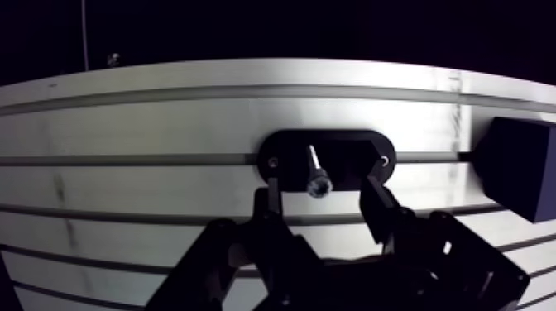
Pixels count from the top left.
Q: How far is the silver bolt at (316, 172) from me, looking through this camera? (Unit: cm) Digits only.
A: 18.9
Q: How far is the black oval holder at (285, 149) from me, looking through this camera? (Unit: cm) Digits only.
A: 22.2
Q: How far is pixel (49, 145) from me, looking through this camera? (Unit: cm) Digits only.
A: 23.3
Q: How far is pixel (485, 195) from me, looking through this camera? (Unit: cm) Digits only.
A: 24.3
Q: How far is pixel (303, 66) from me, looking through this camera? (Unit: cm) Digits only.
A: 22.1
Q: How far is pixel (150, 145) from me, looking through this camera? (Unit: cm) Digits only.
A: 23.3
